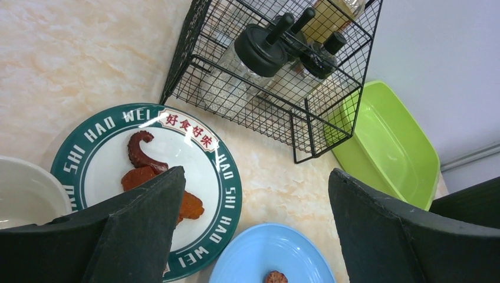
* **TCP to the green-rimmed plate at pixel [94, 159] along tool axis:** 7.2 centimetres
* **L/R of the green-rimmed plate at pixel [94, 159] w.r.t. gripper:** left
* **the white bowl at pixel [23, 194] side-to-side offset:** 16.3 centimetres left
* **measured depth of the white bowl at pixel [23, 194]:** 17.8 centimetres
